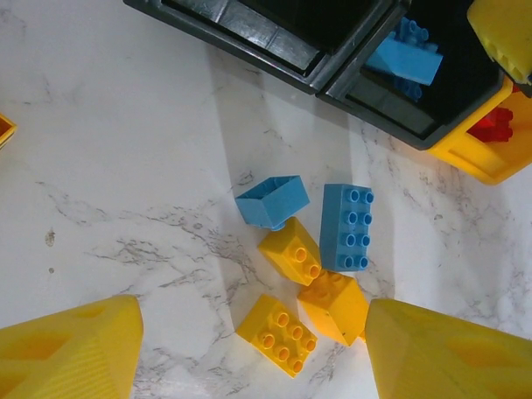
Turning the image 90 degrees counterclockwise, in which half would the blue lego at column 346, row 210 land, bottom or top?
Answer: top
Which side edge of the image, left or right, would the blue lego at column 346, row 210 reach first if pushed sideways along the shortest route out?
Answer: right
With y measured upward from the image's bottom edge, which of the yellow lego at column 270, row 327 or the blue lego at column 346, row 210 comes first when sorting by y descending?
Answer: the blue lego
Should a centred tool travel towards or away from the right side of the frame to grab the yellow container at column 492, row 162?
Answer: towards
